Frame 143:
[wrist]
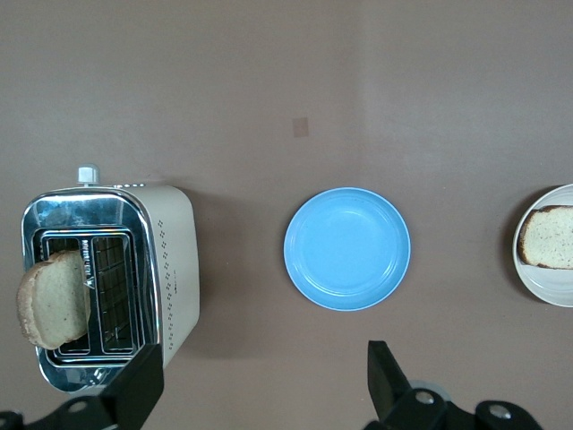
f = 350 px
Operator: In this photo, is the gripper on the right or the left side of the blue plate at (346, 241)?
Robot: left
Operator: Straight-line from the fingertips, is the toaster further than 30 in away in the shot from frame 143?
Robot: no
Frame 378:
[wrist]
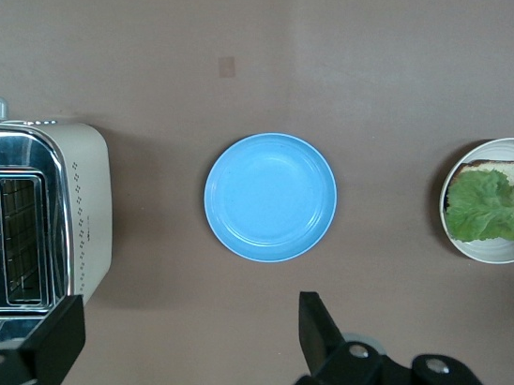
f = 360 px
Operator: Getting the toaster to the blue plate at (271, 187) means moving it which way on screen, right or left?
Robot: right
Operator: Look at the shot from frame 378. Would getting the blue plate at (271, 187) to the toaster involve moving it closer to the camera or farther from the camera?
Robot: closer
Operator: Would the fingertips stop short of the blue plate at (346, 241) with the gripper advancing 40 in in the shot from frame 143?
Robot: no
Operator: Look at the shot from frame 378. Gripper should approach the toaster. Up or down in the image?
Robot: up
